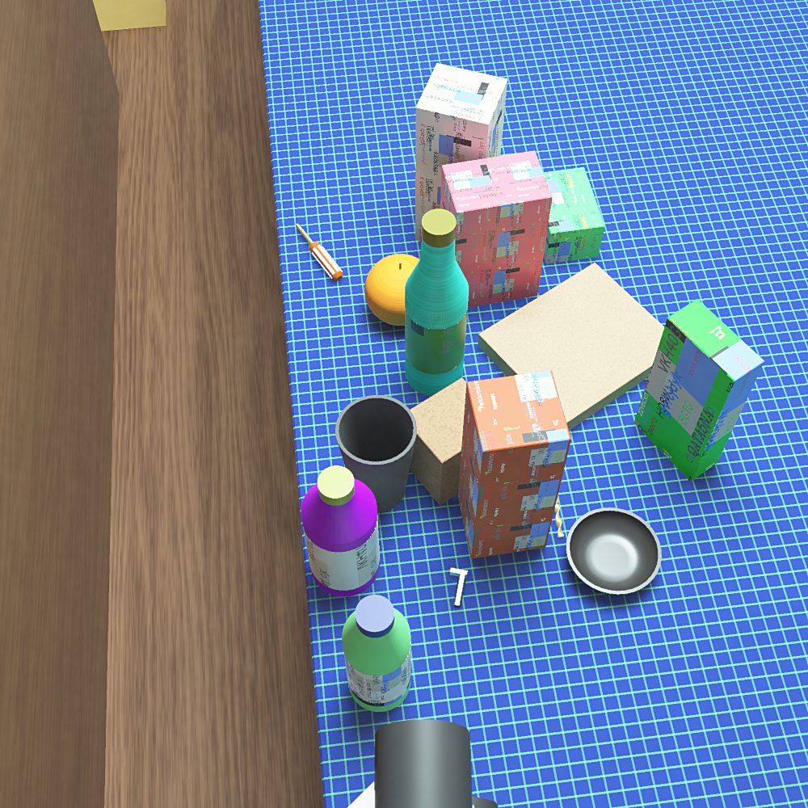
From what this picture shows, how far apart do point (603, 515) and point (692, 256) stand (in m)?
0.36

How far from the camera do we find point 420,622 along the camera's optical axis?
1016 millimetres

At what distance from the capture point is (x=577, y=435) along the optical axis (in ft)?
3.68

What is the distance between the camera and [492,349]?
1155 millimetres

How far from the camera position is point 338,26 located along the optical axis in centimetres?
145.9

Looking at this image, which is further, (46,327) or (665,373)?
(46,327)

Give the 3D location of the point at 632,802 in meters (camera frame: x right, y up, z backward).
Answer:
(0.190, -0.331, -0.930)

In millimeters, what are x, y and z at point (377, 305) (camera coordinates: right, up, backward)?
(-27, 102, -1155)

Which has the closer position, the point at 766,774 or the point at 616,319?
the point at 766,774

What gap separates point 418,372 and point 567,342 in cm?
16.2

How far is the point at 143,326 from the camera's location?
213.2 cm

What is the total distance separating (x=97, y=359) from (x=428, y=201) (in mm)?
939

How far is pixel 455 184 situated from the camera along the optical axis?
3.594ft

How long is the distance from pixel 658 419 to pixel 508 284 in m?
0.22

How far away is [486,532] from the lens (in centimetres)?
100.7

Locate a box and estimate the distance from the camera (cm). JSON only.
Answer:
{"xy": [498, 224], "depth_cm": 110.4}

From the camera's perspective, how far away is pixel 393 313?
1.15 metres

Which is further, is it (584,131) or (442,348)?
(584,131)
